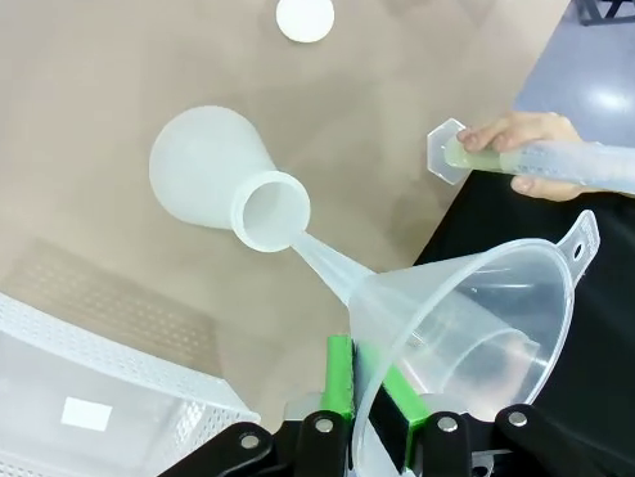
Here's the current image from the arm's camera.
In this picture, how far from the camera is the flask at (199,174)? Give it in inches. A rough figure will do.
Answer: 12 inches
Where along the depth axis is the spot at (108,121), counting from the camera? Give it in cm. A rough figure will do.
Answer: 36 centimeters
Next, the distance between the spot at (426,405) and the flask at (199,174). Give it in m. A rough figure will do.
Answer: 0.23 meters
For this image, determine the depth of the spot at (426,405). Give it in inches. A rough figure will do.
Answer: 5 inches
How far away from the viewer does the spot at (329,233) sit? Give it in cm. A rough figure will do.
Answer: 49 centimeters
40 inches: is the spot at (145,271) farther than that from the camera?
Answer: no
